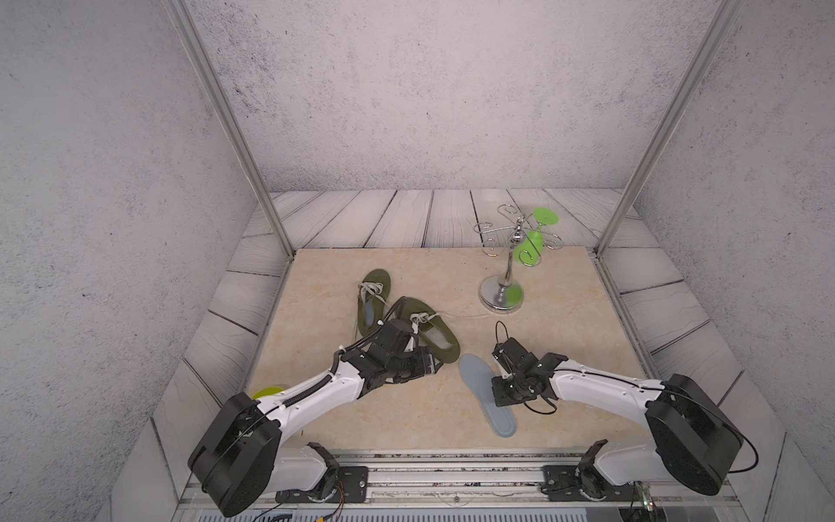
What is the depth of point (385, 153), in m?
0.990
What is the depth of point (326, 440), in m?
0.816
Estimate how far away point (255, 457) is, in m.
0.409
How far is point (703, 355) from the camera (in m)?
0.822
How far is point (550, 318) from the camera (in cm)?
104.2
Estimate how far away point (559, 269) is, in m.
1.183
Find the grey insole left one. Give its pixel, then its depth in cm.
(477, 375), 92.2 cm
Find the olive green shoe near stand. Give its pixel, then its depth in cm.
(427, 324), 95.3 cm
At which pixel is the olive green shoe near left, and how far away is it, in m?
(372, 292), 1.024 m
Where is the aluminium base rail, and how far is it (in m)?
(441, 480), 0.761 m
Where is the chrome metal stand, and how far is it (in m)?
(504, 292), 1.078 m
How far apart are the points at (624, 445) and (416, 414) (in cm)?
46.5
